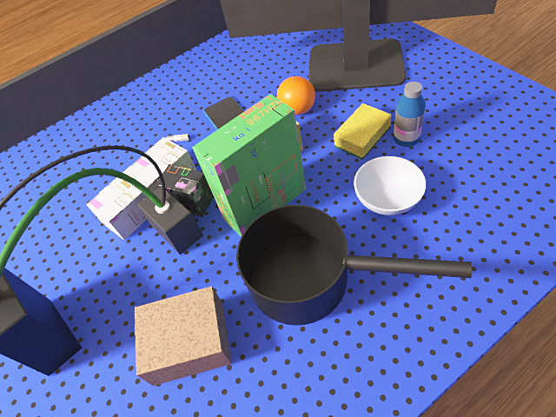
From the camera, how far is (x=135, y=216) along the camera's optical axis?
2.699ft

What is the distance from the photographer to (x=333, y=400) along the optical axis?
24.13 inches

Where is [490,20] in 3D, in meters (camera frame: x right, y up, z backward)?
(1.068, 0.945, -2.173)

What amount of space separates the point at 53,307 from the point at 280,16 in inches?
28.77

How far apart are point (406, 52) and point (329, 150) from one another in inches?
13.95

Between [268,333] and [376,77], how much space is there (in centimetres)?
62.4

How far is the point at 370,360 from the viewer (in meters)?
0.637

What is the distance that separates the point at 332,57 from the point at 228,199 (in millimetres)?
538

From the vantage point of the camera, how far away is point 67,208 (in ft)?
2.947

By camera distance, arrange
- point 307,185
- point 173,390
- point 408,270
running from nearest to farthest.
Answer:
point 408,270
point 173,390
point 307,185

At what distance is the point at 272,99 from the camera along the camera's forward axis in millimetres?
694

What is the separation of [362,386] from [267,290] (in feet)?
0.686

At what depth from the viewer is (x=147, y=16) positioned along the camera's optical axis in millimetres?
1046

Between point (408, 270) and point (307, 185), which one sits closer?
point (408, 270)

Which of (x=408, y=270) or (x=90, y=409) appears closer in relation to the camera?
(x=408, y=270)

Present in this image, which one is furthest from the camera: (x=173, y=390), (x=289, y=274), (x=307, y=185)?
(x=307, y=185)

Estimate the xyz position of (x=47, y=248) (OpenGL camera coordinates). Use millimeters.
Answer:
(-451, -77, -846)

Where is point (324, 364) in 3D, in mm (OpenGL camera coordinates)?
(69, -232, -643)

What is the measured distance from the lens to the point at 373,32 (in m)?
1.096

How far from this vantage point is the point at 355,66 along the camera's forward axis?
99.5 centimetres

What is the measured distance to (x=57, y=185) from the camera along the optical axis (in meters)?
0.599

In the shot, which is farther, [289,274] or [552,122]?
[552,122]

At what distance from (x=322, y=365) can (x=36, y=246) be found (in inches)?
23.79
